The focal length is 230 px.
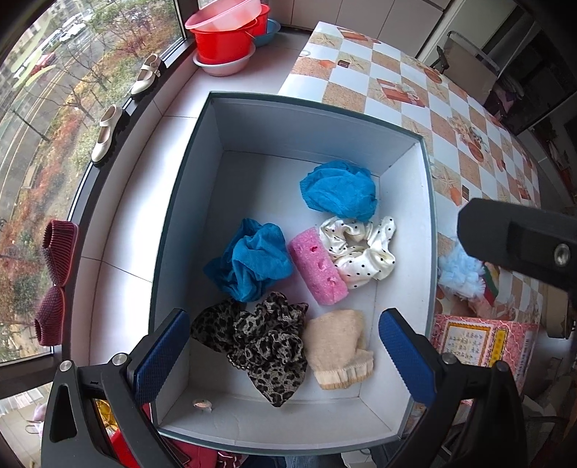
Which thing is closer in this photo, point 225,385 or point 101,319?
point 225,385

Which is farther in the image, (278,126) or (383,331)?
(278,126)

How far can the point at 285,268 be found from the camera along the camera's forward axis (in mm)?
174

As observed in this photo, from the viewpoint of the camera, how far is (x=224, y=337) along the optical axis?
0.173m

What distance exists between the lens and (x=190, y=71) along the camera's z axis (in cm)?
88.9

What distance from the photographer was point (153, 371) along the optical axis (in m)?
0.061

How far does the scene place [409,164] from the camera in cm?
19.7

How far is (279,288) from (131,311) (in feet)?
2.593

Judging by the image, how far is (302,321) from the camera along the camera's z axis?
19.2 cm

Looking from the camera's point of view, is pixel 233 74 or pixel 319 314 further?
pixel 233 74

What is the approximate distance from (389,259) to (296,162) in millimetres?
148

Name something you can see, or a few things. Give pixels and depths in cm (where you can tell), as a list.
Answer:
- box (427, 223): 16.3 cm
- leopard scrunchie (259, 336): 17.1 cm
- dotted scrunchie (359, 247)
- beige sock (339, 344): 18.0 cm
- pink sponge (317, 269): 18.9 cm

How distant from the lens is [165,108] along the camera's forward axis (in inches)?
33.42

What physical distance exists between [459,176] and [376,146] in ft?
0.710

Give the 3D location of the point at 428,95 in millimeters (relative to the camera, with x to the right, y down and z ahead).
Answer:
(280, -284, 324)

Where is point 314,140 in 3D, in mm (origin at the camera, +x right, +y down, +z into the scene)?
(27, -95, 215)

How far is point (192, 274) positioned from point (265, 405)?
0.501 ft

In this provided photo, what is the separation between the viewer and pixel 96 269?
670 millimetres
